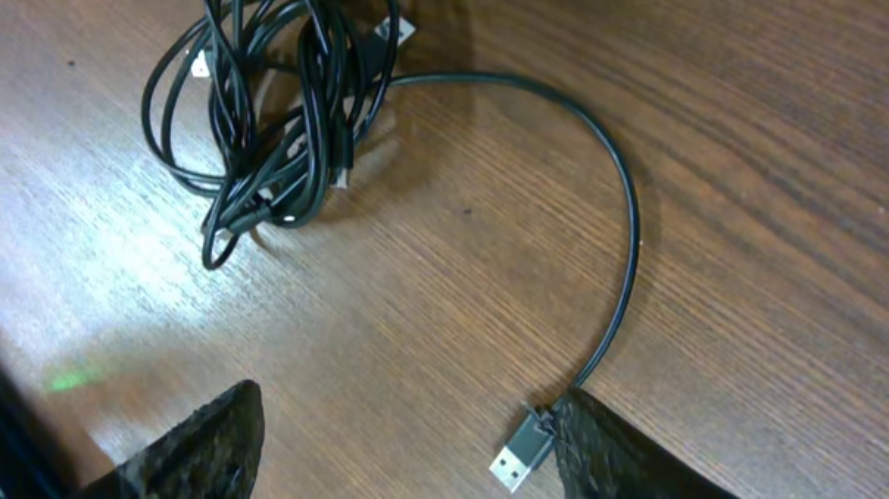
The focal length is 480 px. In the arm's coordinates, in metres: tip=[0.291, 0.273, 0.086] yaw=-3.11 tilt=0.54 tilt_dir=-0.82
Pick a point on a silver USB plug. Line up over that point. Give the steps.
Silver USB plug: at (520, 455)
Where the gripper would land: (506, 318)
Gap right in the picture: about 0.005 m
Gap up in the picture: about -0.052 m
Picture right, in the arm's axes = (cos(yaw), sin(yaw)) = (cos(-3.11), sin(-3.11)) = (-1.000, -0.032)
Picture up, in the arm's axes = (-sin(yaw), cos(yaw)) = (0.032, -1.000)
Move = gap right * picture right + gap up * picture up = 0.005 * (-1.000, -0.032) + (-0.052) * (0.032, -1.000) = (-0.007, 0.052) m
New position = tip + move = (0.291, 0.273) + (-0.007, 0.052) = (0.284, 0.325) m
Length of the move = sqrt((-0.007)^2 + 0.052^2) = 0.052 m
Lined up before the move (within 0.02 m)? 0.052 >= 0.02, so no
